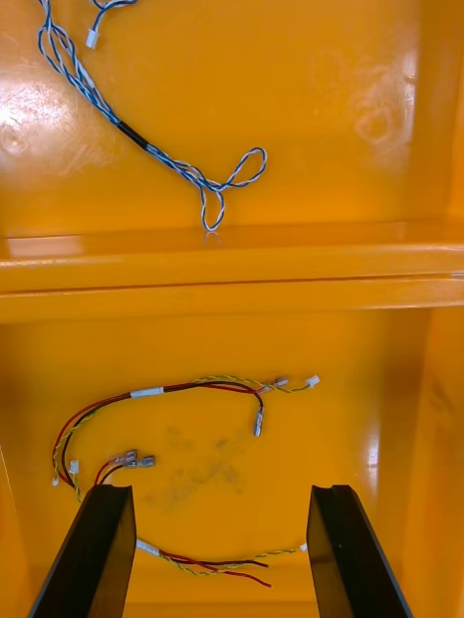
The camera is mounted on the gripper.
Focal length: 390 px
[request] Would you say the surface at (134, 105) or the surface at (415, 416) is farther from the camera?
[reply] The surface at (415, 416).
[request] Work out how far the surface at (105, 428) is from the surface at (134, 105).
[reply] 20.9 centimeters.
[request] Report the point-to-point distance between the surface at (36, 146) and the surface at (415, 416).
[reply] 29.9 centimeters.
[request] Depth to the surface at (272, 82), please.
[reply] 21.4 centimeters.
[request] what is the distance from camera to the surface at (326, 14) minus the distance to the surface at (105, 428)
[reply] -6.9 centimeters.
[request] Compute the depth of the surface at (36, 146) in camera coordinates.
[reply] 22.2 centimeters.
